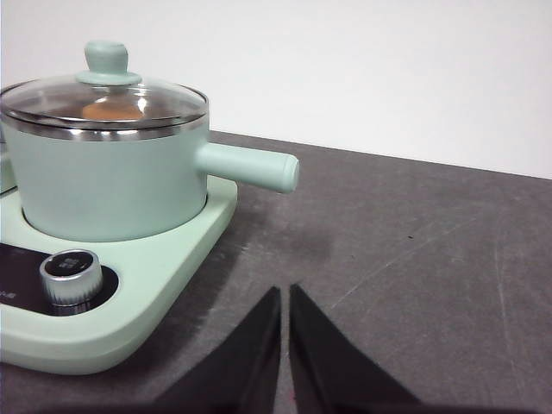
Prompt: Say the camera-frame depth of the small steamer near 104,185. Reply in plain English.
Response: Maybe 276 mm.

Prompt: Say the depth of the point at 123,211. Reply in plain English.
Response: Maybe 291 mm.

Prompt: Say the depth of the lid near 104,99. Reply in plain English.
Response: Maybe 280 mm.

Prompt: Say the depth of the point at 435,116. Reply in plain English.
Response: Maybe 680 mm.

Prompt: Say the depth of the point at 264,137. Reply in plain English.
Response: Maybe 757 mm.

